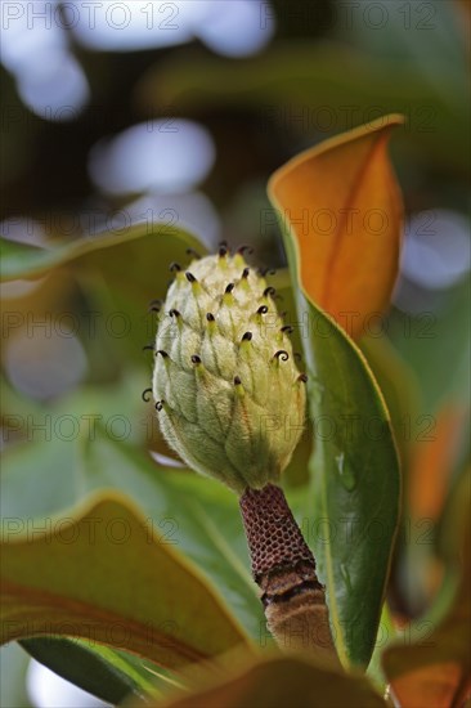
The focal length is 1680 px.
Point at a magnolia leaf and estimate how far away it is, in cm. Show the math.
Position in the image: (346, 473)
Endpoints: (273, 195), (366, 662)
Size in the image = √((366 - 273)² + (662 - 195)²) = 476 px
Physical size ≈ 11.3 cm
Depth = focal length × physical size / size in the image = 1680 × 11.3 / 476 = 39.9 cm
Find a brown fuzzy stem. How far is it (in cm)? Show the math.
Position in the image: (285, 573)
Endpoints: (256, 489), (317, 653)
Size in the image = √((317 - 256)² + (653 - 489)²) = 175 px
Physical size ≈ 3.8 cm
Depth = focal length × physical size / size in the image = 1680 × 3.8 / 175 = 36.5 cm
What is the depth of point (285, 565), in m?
0.37
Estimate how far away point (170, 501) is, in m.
0.51
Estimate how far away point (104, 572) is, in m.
0.36
